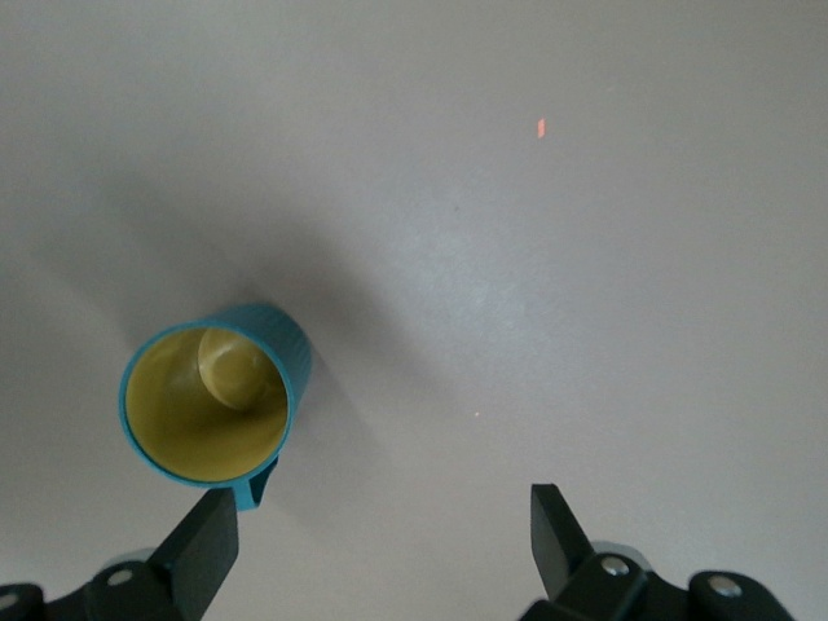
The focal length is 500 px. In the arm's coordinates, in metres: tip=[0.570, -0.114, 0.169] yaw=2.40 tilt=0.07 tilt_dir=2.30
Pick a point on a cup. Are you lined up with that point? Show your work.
Cup: pixel (214, 387)
Going straight down, the gripper lands at: (380, 371)
Gap right in the picture ≈ -0.109 m
Gap up in the picture ≈ -0.009 m
Picture right, in the arm's axes = (cos(yaw), sin(yaw)) = (cos(2.40), sin(2.40)) = (-0.737, 0.675)
Picture up, in the arm's axes = (-sin(yaw), cos(yaw)) = (-0.675, -0.737)
Move = gap right × picture right + gap up × picture up = -0.109 × (-0.737, 0.675) + (-0.009) × (-0.675, -0.737) = (0.086, -0.067) m
Target = tip + move = (0.570, -0.114) + (0.086, -0.067) = (0.656, -0.181) m
Distance to move = √(0.086² + (-0.067)²) = 0.109 m
Lined up (within 0.02 m)? 0.109 ≥ 0.02, so no
